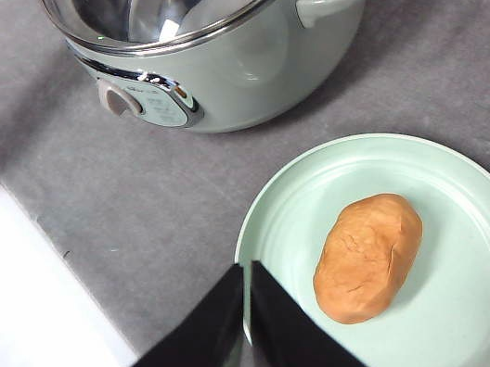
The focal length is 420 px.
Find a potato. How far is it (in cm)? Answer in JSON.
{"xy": [367, 257], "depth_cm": 26.1}
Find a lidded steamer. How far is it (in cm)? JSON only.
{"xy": [220, 76], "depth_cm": 28.7}
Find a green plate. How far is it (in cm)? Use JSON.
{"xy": [479, 326], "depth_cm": 27.2}
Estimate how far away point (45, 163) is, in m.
0.445
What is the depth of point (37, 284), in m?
0.396
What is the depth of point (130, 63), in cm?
28.4
